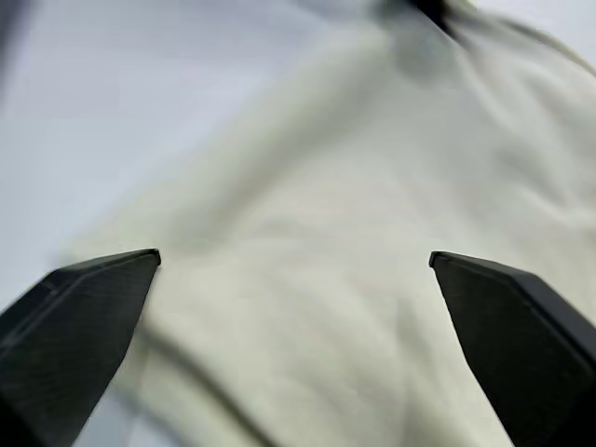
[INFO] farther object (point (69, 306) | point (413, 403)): point (413, 403)
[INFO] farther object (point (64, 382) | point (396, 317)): point (396, 317)
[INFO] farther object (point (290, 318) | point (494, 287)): point (290, 318)
